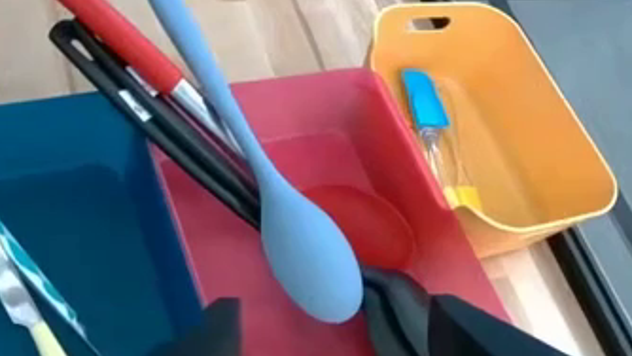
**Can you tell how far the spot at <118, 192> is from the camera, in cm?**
Maybe 42.6 cm.

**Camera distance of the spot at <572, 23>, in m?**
Looks like 2.263 m.

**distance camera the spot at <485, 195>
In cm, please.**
About 51.7 cm from the camera.

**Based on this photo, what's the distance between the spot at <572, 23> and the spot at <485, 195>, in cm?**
About 198.5 cm apart.

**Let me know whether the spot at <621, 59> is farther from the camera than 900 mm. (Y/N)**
Y

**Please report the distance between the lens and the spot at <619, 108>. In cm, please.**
Estimated at 209.9 cm.

